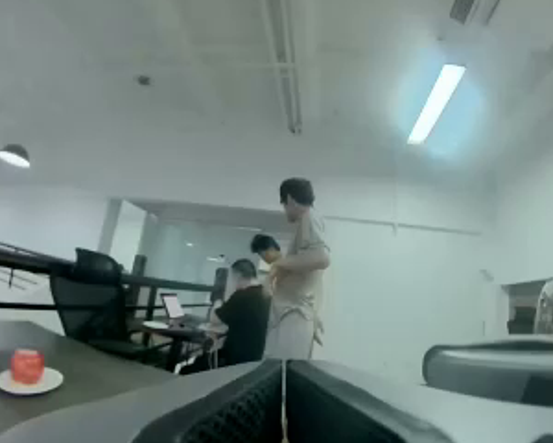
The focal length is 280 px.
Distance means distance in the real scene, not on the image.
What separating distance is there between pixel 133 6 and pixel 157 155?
7.257ft

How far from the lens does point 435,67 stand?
244.2 cm

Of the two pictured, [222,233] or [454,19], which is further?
[222,233]

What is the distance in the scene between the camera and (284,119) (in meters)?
3.686

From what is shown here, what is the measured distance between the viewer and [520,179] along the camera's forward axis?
113.05 inches

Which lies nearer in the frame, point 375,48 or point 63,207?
point 375,48

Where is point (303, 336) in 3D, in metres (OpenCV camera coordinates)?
(0.136, 0.594, 1.362)

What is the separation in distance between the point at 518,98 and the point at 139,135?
5.360m

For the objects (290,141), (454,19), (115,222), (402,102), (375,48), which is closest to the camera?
(454,19)

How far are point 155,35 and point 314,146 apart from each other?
98.15 inches

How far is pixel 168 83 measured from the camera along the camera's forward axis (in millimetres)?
3542

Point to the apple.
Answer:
(26, 364)

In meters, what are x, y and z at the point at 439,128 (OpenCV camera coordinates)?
(2.198, -1.266, 3.332)

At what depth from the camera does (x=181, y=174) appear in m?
4.028

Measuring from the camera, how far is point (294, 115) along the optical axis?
3.516 meters

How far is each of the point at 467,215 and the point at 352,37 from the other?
2.785 metres

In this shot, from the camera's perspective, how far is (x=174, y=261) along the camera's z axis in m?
5.200

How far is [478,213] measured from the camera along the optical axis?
3421 mm
